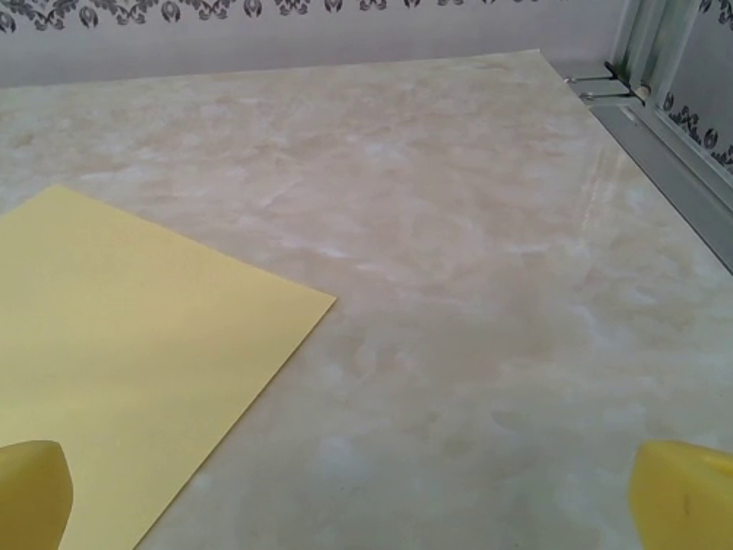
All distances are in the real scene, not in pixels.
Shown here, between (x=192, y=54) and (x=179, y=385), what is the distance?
316 millimetres

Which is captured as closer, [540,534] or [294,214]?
[540,534]

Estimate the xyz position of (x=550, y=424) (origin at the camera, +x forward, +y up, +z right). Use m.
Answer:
(0.208, -0.053, 0.065)

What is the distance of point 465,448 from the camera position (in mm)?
200

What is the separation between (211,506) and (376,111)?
0.846 ft

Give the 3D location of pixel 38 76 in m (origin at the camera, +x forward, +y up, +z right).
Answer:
(0.431, 0.154, -0.255)

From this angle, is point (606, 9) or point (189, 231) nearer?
point (189, 231)

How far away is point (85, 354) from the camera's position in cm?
22.0

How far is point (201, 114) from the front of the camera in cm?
35.3

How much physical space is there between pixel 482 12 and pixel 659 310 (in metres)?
0.299

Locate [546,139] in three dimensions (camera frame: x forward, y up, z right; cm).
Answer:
(34.5, 8.1, 10.8)

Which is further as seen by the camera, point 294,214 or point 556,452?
point 294,214

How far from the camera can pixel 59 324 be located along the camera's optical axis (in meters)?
0.231

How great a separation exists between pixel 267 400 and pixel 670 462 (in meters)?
0.150

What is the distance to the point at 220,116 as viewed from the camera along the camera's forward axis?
0.352 metres

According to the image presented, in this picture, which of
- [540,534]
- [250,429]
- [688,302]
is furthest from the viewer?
[688,302]

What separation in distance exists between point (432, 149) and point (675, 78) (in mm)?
227

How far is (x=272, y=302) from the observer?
244 millimetres

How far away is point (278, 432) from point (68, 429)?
0.073m

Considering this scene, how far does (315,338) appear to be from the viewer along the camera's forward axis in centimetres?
23.1

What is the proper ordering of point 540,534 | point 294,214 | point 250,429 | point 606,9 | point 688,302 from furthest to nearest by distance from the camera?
point 606,9
point 294,214
point 688,302
point 250,429
point 540,534

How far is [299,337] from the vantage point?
0.758ft

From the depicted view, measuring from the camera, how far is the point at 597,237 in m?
0.282
